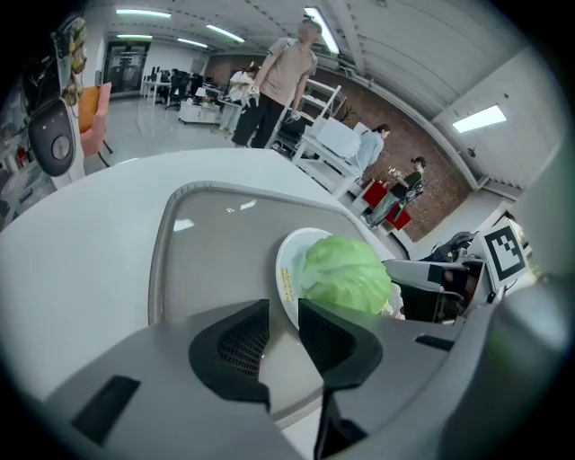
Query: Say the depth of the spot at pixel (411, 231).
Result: Close to 9 ft.
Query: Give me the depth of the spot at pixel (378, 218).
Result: 8 ft from the camera.
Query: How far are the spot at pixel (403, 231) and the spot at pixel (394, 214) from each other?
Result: I'd say 3 ft.
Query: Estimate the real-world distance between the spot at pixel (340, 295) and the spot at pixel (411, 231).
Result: Straight line: 13 ft.
